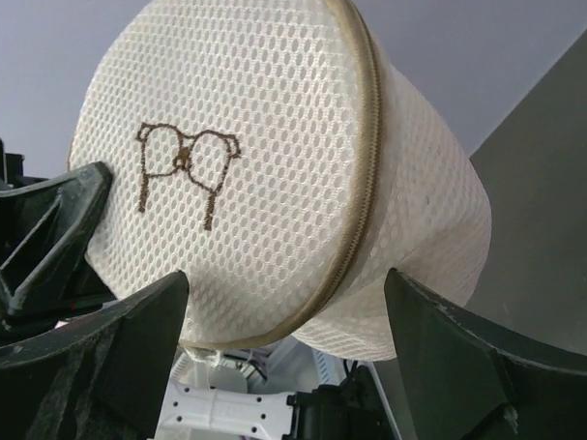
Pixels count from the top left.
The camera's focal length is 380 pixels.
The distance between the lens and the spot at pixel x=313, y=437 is 45.5 centimetres.
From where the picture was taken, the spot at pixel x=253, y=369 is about 88.5 centimetres away.
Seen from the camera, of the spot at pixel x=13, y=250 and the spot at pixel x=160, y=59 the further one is the spot at pixel x=13, y=250.
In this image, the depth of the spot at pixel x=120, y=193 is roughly 17.5 centimetres.
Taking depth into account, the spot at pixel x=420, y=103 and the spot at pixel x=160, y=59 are 11.3 centimetres apart.
